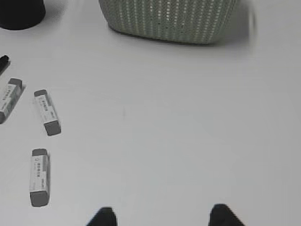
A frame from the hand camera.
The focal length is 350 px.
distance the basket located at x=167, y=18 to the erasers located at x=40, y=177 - 25.4 cm
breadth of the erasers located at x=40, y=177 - 1.9 cm
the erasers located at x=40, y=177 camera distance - 35.3 cm
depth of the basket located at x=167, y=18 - 45.3 cm
